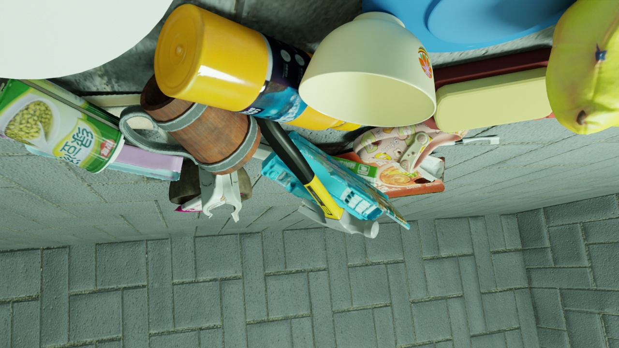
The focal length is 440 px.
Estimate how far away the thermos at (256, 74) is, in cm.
44.4
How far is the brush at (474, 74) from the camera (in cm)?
53.4
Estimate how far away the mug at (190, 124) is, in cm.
47.8
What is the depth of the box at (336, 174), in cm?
74.5
